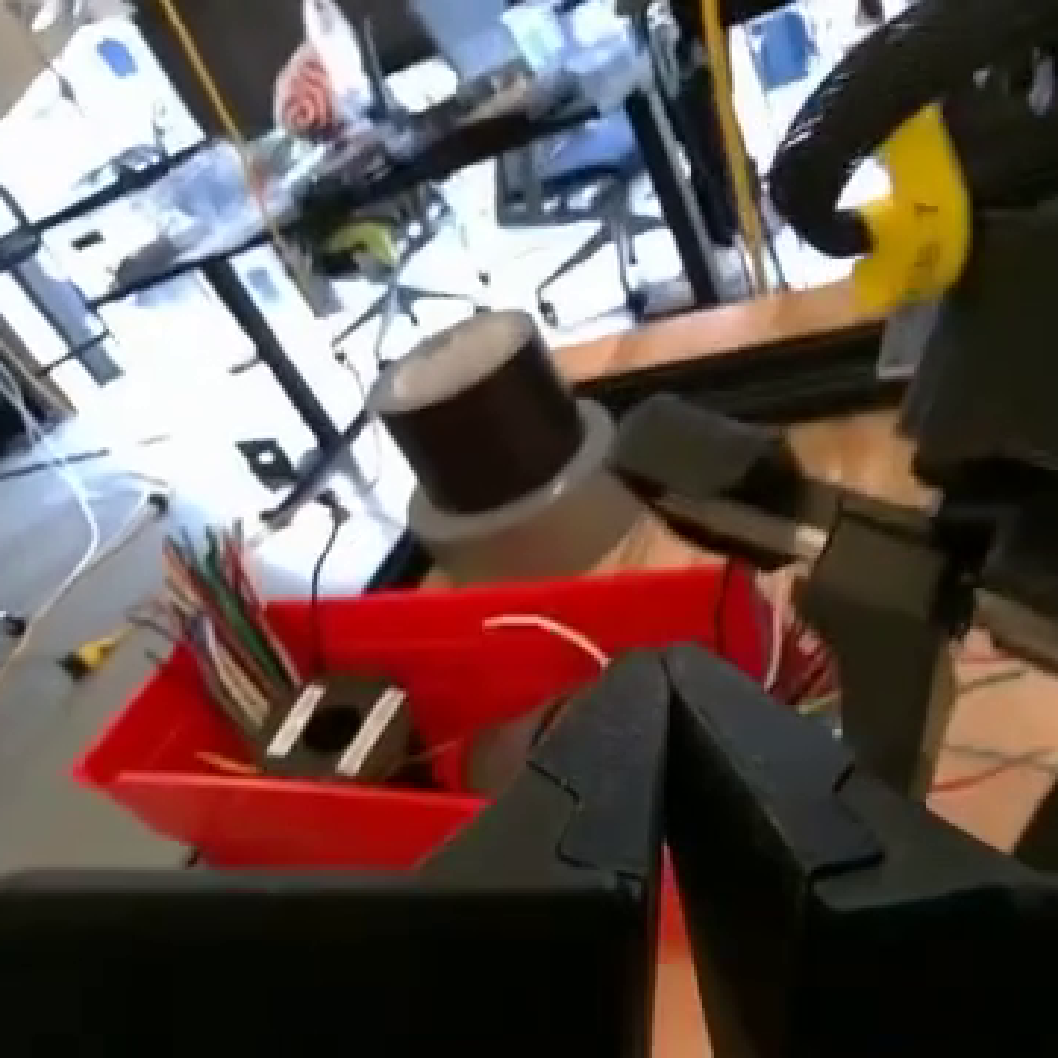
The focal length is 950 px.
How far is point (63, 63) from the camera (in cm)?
322.8
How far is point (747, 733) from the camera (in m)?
0.079
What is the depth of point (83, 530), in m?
3.309
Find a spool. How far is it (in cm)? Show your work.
Position in the image: (521, 512)
Edge pixels: (420, 479), (610, 417)
Size in the image = √((610 − 420)² + (479 − 417)²) = 200 px
Physical size ≈ 11.9 cm
Distance = focal length × physical size ÷ size in the image = 950 × 11.9 ÷ 200 = 56.5 cm
